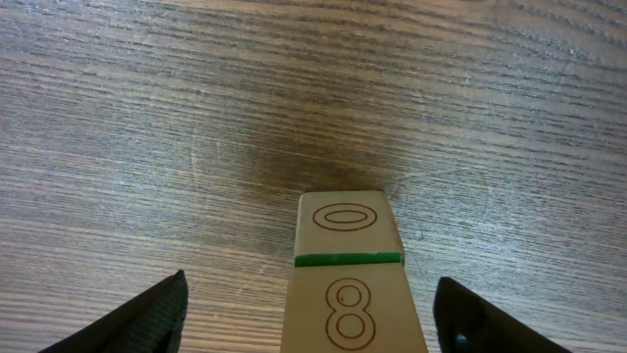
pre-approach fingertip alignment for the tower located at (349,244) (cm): 1.1 right, 1.8 up
